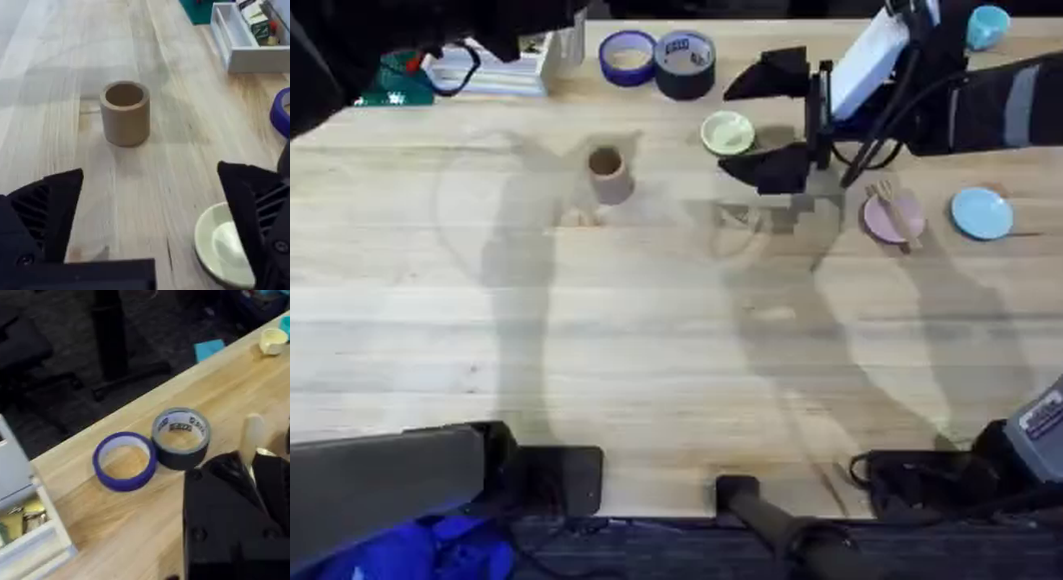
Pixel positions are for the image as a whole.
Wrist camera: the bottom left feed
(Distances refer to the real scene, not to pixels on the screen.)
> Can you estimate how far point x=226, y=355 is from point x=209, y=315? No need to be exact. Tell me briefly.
Going straight from point x=209, y=315 to point x=226, y=355 covers 1820 mm.
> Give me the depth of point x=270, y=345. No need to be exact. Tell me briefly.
Point x=270, y=345 lies at roughly 600 mm from the camera.
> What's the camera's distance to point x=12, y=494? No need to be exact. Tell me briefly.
Point x=12, y=494 sits 405 mm from the camera.
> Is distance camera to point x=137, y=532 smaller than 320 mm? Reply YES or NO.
NO
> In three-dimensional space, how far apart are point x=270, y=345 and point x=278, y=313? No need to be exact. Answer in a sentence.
The vector from point x=270, y=345 to point x=278, y=313 has a length of 1513 mm.
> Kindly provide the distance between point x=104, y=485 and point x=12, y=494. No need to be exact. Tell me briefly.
The distance from point x=104, y=485 to point x=12, y=494 is 121 mm.
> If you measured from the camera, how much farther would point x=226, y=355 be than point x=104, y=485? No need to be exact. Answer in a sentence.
The additional distance from the camera to point x=226, y=355, beyond point x=104, y=485, is 177 mm.
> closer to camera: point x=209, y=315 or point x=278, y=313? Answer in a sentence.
Weighing point x=209, y=315 against point x=278, y=313 for camera distance, the nearer is point x=278, y=313.
